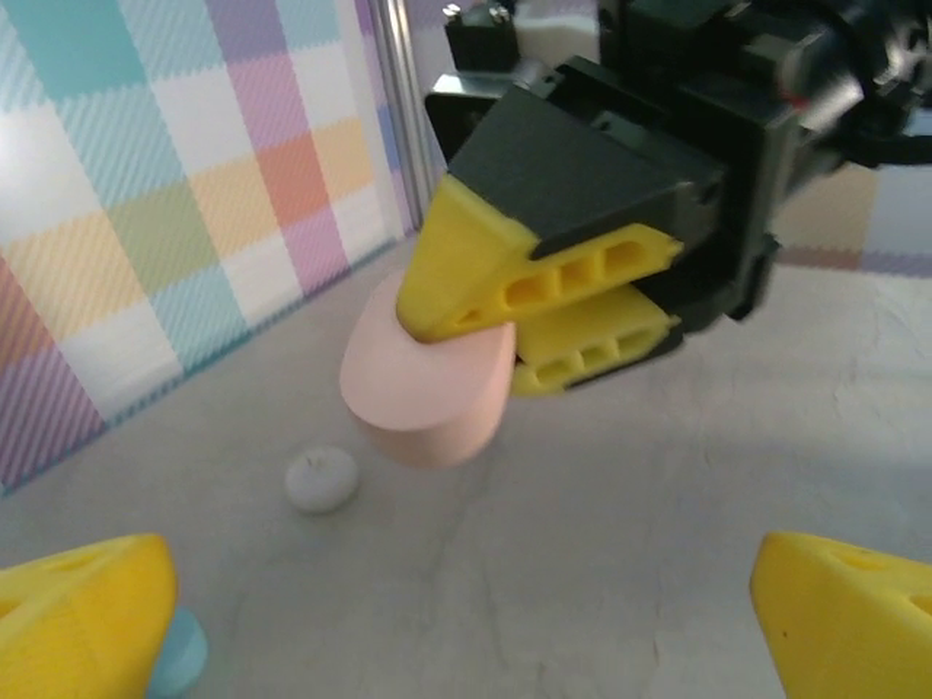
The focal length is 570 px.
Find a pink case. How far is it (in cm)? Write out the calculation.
Position in the image: (430, 385)
Edge pixels: (347, 344), (503, 414)
Size in the image = √((503 − 347)² + (414 − 344)²) = 171 px
Actual size ≈ 4.4 cm
Distance = focal length × actual size ÷ size in the image = 570 × 4.4 ÷ 171 = 14.7 cm
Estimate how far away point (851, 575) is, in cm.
7.2
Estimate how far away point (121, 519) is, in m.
0.400
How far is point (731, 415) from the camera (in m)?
0.398
